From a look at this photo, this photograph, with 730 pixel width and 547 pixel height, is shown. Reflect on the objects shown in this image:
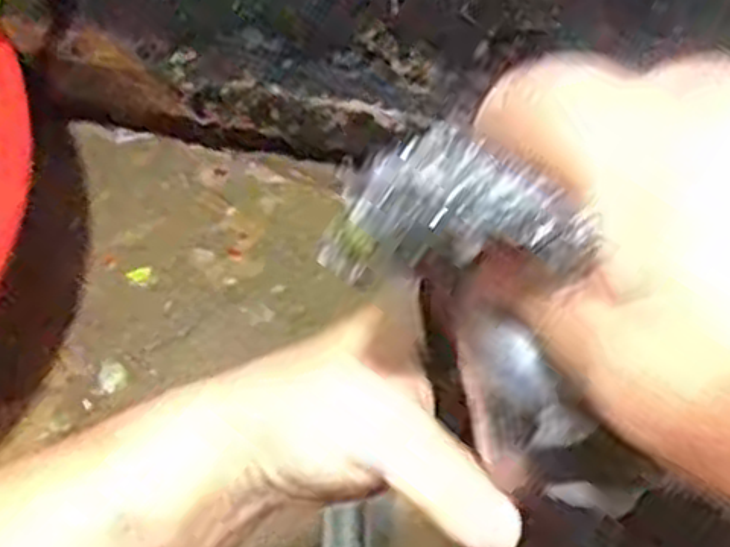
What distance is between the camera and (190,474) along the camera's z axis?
1.039 ft

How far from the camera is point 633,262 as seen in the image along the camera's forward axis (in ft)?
0.634

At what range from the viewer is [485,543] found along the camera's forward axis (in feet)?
0.946

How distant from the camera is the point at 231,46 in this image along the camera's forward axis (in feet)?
3.291

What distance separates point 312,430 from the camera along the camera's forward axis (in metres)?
0.306

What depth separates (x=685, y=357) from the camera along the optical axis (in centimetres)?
18.9

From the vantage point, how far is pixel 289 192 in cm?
106.6

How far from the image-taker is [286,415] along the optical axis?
310mm

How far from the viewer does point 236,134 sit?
3.490 feet
